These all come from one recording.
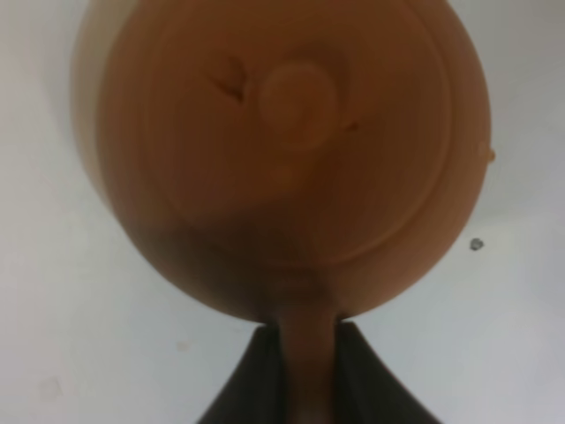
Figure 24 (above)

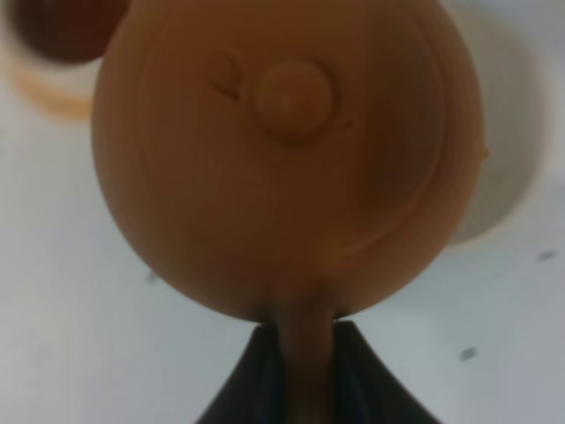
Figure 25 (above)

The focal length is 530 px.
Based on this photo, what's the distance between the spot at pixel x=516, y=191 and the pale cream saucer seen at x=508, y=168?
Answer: 1.2 cm.
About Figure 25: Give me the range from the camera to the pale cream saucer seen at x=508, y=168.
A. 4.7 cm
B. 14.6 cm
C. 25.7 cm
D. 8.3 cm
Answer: C
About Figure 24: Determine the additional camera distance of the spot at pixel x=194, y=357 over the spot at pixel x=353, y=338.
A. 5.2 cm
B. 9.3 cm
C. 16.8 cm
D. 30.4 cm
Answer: B
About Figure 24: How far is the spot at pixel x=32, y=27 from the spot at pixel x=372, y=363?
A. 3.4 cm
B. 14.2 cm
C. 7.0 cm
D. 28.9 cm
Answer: B
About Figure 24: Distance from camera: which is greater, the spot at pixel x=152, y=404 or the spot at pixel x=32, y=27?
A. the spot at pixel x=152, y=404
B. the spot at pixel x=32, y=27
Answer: A
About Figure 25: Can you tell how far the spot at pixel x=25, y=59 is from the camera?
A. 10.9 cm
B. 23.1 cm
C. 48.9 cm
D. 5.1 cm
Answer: B
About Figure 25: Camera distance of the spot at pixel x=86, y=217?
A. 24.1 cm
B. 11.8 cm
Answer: A
